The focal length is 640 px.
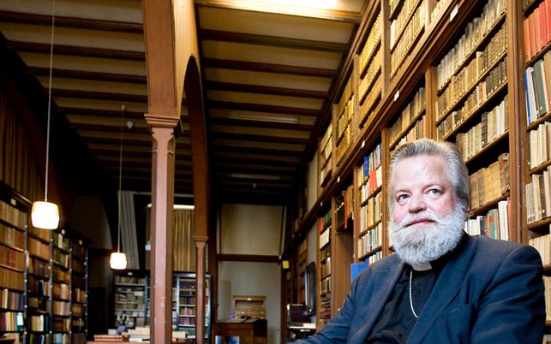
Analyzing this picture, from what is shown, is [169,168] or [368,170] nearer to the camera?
[169,168]

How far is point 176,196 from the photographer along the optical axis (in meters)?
16.8

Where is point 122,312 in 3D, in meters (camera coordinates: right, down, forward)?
(-3.74, 3.45, 15.78)

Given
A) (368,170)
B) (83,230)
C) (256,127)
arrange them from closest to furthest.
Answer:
(368,170) < (256,127) < (83,230)

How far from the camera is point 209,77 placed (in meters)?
9.42

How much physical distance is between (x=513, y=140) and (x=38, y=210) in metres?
5.91

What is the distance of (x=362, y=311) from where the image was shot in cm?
199

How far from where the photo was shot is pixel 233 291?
17.5 m

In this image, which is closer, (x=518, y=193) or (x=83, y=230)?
(x=518, y=193)

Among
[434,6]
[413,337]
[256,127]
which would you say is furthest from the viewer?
[256,127]

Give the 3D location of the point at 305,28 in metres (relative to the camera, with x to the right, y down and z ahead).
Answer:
(0.37, -1.77, 7.94)

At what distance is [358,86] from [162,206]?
3256 millimetres

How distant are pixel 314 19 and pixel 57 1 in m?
2.98

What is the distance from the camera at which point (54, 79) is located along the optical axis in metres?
9.87

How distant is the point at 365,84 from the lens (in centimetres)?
739

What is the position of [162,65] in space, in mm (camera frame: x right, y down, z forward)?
(-954, -902, 5492)

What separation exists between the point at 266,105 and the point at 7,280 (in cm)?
458

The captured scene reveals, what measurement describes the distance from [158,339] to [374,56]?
144 inches

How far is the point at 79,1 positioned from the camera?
7.56m

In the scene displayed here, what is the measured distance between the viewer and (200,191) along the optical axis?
11.1 meters

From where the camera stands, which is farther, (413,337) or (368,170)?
(368,170)

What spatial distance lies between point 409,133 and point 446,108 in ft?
3.19

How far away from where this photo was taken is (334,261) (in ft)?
29.0
